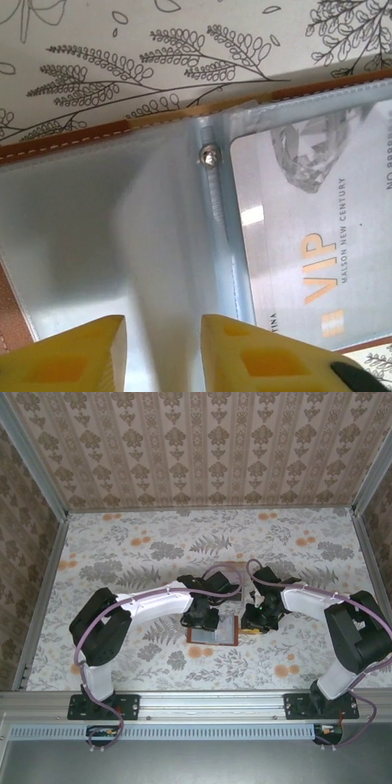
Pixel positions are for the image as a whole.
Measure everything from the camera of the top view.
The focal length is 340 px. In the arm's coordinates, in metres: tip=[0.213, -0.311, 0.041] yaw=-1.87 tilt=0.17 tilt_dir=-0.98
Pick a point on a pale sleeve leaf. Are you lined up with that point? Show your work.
Pale sleeve leaf: pixel (159, 241)
Where the gripper would land: (157, 292)
Offset right in the picture ~ 0.000 m
Offset up in the picture ~ 0.019 m
Picture right, in the arm's axes = (cos(yaw), sin(yaw)) = (cos(-1.87), sin(-1.87)) = (-0.295, -0.956)
Picture up, in the arm's axes = (-sin(yaw), cos(yaw)) = (0.956, -0.295)
Move = offset right * picture right + offset up * picture up = 0.000 * (-0.295, -0.956) + 0.019 * (0.956, -0.295) = (0.018, -0.006) m
New position = tip + move = (0.213, -0.311) + (0.018, -0.006) = (0.231, -0.317) m
Length of the move = sqrt(0.018**2 + (-0.006)**2) = 0.019 m
Lined up (within 0.02 m)? 0.019 < 0.02, so yes
